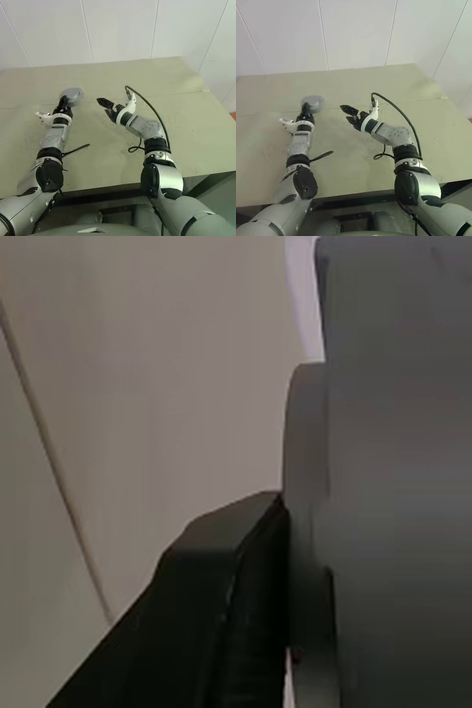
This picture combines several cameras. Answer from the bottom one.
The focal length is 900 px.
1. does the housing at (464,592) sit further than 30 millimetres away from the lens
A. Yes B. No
A.
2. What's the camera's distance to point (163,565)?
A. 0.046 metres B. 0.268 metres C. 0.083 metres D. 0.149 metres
C.
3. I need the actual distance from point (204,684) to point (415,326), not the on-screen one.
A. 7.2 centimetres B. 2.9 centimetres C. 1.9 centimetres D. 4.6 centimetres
D.
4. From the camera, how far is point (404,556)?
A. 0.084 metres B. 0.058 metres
A.
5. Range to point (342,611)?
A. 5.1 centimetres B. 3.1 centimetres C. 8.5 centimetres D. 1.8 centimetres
C.
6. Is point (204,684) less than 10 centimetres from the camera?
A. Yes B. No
A.
